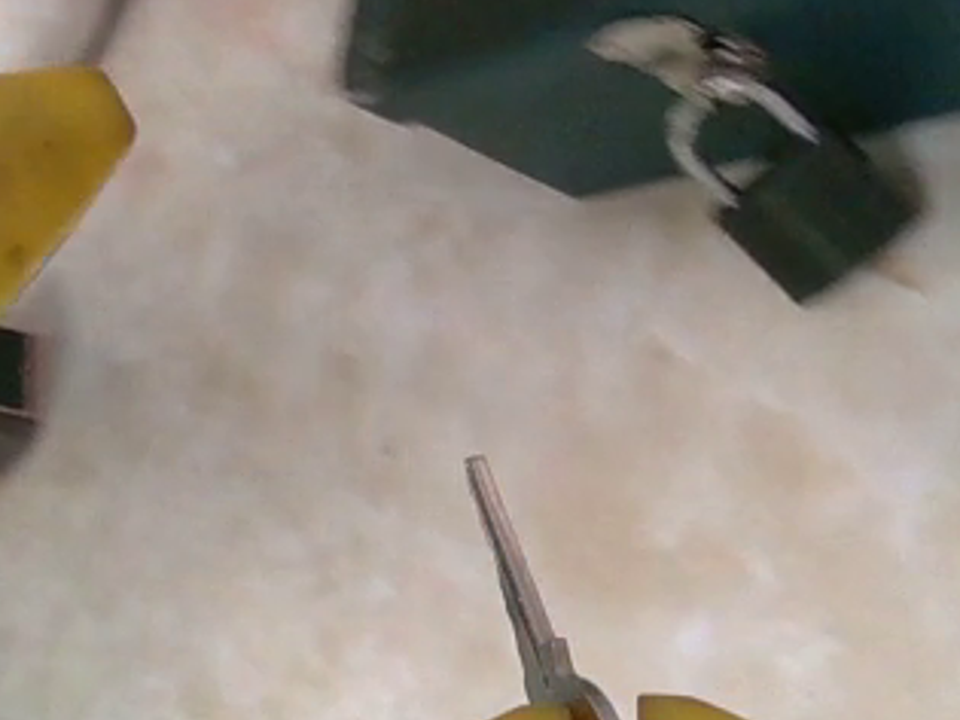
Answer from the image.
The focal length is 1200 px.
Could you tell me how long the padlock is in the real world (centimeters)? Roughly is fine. 5 cm
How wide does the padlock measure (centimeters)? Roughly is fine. 3 cm
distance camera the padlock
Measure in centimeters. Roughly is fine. 24 cm
